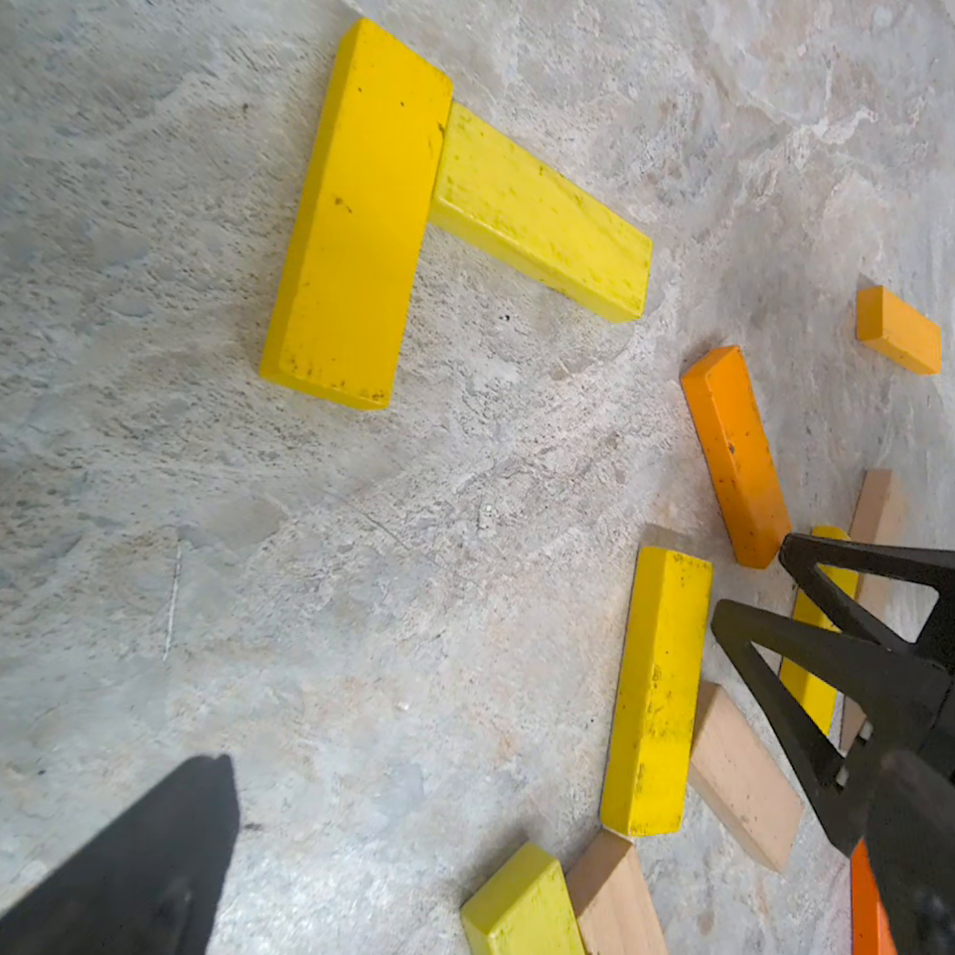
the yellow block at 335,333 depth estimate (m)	0.156
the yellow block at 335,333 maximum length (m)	0.088
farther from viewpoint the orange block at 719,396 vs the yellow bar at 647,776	orange block
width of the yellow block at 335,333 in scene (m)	0.030
